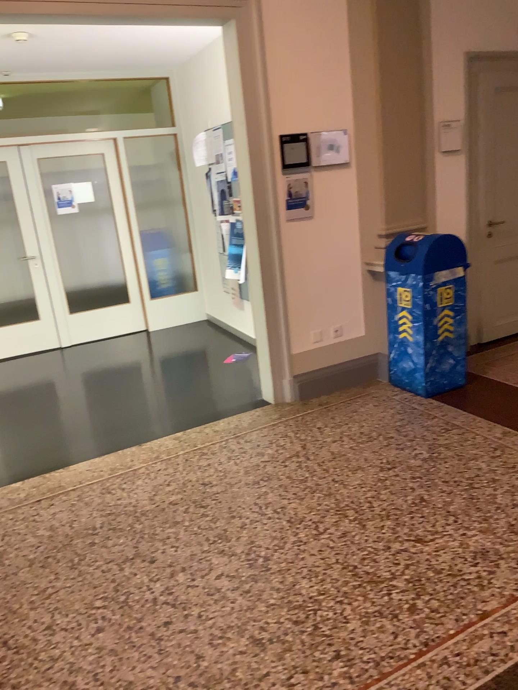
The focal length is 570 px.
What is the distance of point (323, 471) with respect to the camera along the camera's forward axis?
3084 mm

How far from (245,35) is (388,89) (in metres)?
1.08

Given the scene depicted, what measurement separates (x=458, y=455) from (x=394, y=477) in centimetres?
41

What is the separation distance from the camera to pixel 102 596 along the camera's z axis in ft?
7.56

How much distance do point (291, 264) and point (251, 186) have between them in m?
0.59

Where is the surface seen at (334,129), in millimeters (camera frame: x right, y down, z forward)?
(517, -1402, 3867)

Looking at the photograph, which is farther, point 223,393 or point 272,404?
point 223,393

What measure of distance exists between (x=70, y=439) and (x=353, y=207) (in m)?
2.52

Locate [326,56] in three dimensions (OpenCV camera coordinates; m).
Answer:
(0.45, -1.83, 3.73)

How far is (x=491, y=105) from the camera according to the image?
14.4ft

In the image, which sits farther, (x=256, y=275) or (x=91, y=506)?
(x=256, y=275)

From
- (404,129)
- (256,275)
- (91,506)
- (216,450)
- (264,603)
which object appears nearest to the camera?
(264,603)

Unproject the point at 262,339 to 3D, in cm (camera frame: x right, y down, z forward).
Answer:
(3, 2, 394)

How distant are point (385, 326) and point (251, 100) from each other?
5.88ft

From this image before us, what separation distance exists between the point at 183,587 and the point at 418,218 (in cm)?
319

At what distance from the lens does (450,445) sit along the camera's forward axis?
10.6 ft

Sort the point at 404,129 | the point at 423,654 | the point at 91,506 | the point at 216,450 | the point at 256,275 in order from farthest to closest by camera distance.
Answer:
1. the point at 404,129
2. the point at 256,275
3. the point at 216,450
4. the point at 91,506
5. the point at 423,654

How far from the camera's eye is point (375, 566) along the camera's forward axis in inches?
90.7

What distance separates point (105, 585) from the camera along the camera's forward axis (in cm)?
237

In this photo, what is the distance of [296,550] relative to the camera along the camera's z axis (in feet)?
8.08

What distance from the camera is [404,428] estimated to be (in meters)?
3.49

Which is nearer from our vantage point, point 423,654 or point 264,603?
point 423,654

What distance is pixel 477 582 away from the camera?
2154 mm
